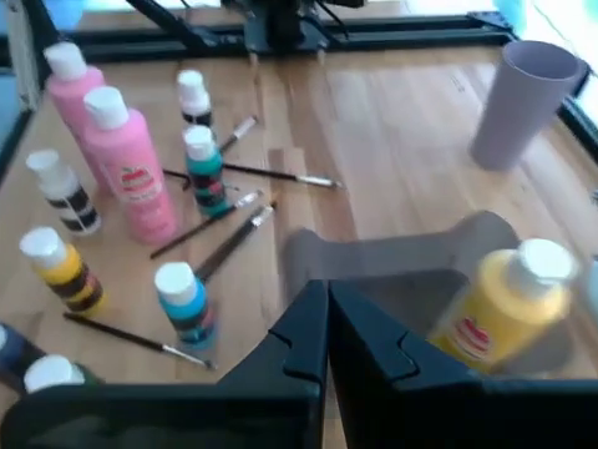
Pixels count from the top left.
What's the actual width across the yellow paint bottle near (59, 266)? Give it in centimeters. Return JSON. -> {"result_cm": 3.2}
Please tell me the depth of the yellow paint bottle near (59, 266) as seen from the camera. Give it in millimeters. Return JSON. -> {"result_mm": 315}
